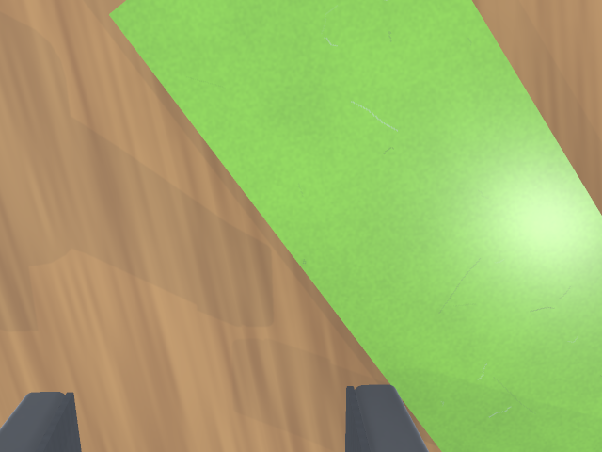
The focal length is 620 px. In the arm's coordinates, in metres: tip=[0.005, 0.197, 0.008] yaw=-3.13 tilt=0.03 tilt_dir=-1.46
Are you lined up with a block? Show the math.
Block: at (423, 211)
Where the gripper would land: (226, 331)
Gap right in the image ≈ 0.037 m
Gap up in the image ≈ 0.037 m
Image right, in the arm's axes = (cos(yaw), sin(yaw)) = (cos(-3.13), sin(-3.13)) = (-1.000, -0.012)
Image up, in the arm's axes = (-sin(yaw), cos(yaw)) = (0.012, -1.000)
Move = gap right × image right + gap up × image up = 0.037 × (-1.000, -0.012) + 0.037 × (0.012, -1.000) = (-0.037, -0.037) m
Target = tip + move = (0.005, 0.197) + (-0.037, -0.037) = (-0.032, 0.160) m
Length of the move = √((-0.037)² + (-0.037)²) = 0.052 m
Lined up (within 0.02 m)? 0.052 ≥ 0.02, so no
